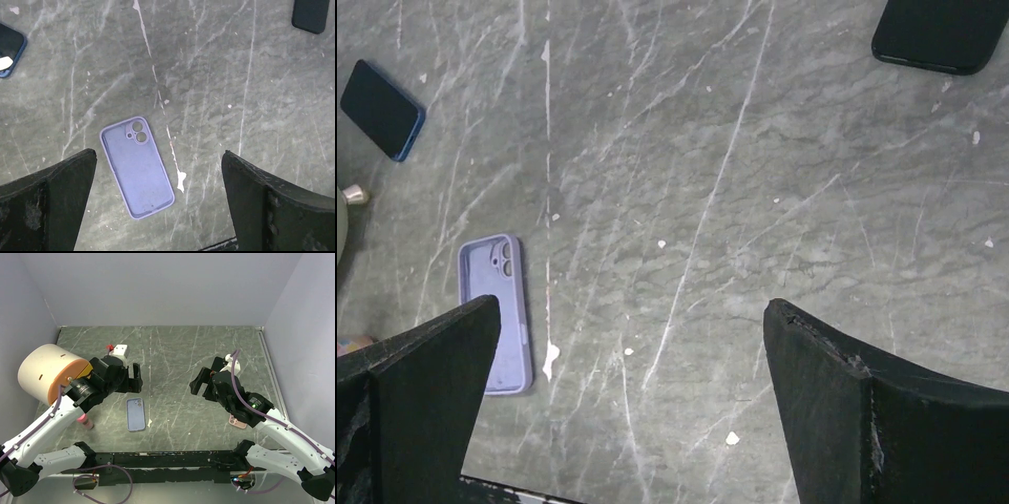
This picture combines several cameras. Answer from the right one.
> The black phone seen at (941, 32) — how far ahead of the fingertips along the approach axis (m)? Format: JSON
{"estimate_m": 0.217}
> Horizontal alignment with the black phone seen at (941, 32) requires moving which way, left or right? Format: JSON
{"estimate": "right"}
